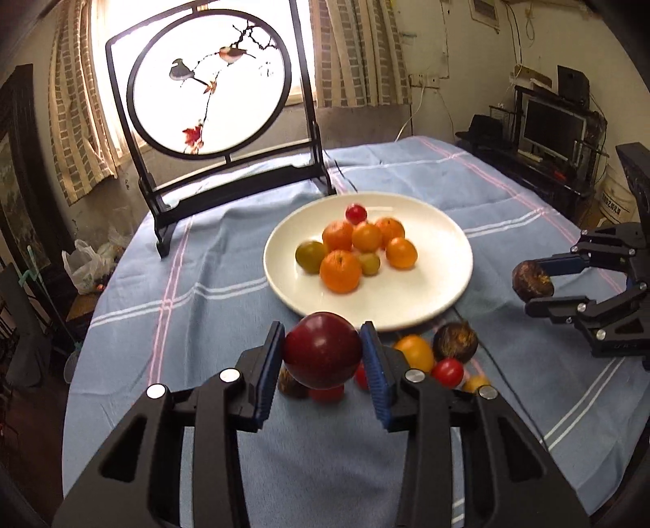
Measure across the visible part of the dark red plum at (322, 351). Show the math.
Actual span ≈ 3.6 cm
Edges: (293, 378), (352, 325)
Span in the image = sqrt((352 - 293)^2 + (378 - 325)^2) = 79 px
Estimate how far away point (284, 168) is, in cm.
45.8
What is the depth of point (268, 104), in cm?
37.4
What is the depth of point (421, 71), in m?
0.901
